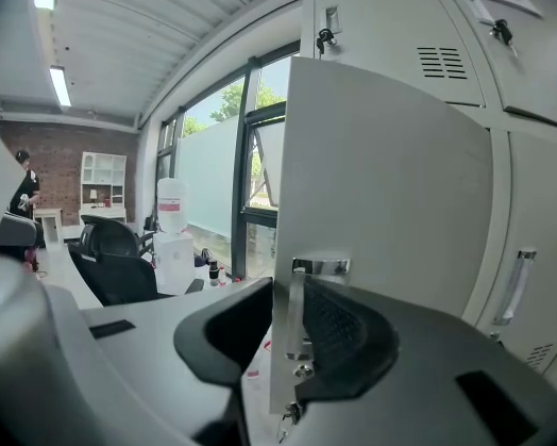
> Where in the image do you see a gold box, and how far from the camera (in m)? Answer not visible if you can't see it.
not visible
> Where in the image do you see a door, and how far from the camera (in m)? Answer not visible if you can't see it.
[388, 179], 0.10 m
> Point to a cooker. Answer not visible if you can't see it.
not visible
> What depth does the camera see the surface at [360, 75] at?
I'd estimate 0.08 m.
